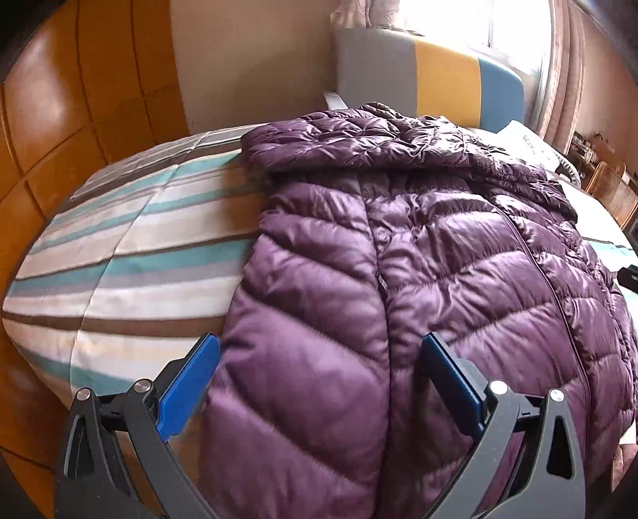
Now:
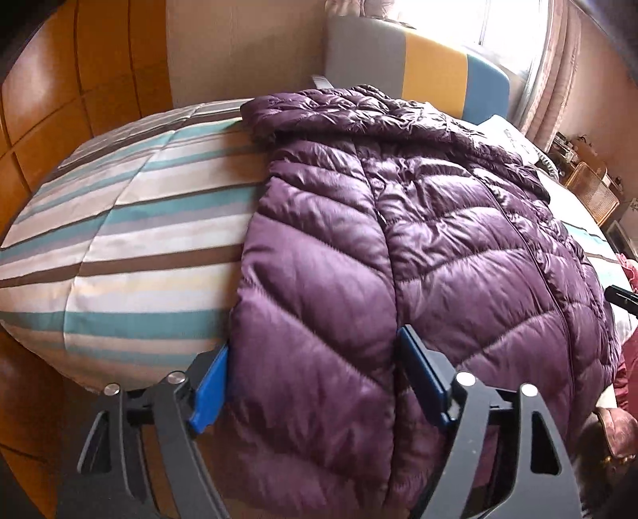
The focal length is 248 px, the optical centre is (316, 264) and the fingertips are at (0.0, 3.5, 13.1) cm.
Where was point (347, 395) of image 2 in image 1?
[319, 493]
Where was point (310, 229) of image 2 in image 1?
[293, 311]
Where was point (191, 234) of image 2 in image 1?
[181, 298]
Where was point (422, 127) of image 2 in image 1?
[435, 152]
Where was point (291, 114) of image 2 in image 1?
[287, 150]
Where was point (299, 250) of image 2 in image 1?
[277, 342]
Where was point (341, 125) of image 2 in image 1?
[343, 159]
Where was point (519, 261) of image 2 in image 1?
[543, 323]
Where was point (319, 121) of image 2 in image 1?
[317, 157]
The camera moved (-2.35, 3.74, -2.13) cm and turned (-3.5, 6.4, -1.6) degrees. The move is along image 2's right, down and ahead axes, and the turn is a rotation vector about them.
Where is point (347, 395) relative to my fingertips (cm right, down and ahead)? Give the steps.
In image 1: (319, 493)
Lens distortion: too large to triangulate
Depth by eye ≈ 9.5 cm
Right of the camera ≈ 1.3 cm
Down from the camera ≈ 5.6 cm
From the fingertips = (right, down, depth) - fingertips = (1.3, 5.6, 9.5) - (0.0, 3.5, 13.1) = (1.3, 2.1, -3.6) cm
Between the fingers? maybe
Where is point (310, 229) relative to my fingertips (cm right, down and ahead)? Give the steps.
In image 1: (293, 311)
Lens distortion: small
Without the rotation = (293, 311) rotated by (3.5, -6.4, 1.6) degrees = (264, 295)
Shift in y = 295 - 229 = 66 px
Pixels from centre = 295 - 264 = 31 px
Depth = (focal length · move down - pixels from centre · move ahead) / shift = (248 · 3.74 - 31 · (-2.13)) / 66 = (927.52 - (-66.03)) / 66 = 993.55 / 66 = 15.1 cm
Right of the camera = (x - centre x) · depth / focal length = (310 - 316) · 15.1 / 248 = -0.4 cm
Down from the camera = (y - centre y) · depth / focal length = (229 - 264) · 15.1 / 248 = -2.1 cm
From the fingertips = (right, down, depth) - fingertips = (-0.4, -2.1, 15.1) - (0.0, 3.5, 13.1) = (-0.4, -5.6, 2.0) cm
Between the fingers? no
